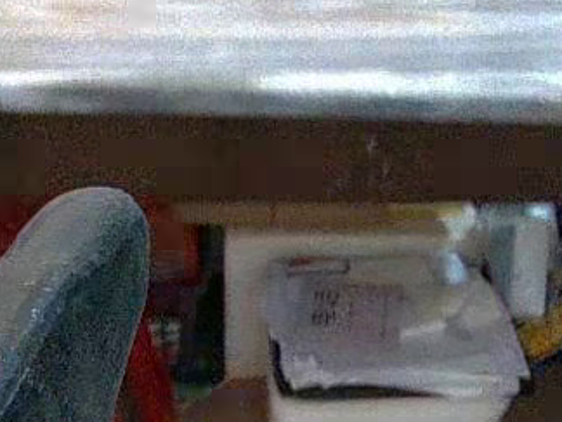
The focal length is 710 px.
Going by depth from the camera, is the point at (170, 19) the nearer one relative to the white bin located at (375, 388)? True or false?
True
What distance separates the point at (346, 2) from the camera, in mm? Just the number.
481
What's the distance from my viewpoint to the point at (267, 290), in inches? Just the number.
35.4
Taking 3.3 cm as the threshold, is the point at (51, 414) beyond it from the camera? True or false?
True
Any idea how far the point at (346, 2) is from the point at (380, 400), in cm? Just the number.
49.8
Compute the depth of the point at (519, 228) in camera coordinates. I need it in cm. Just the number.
92.8
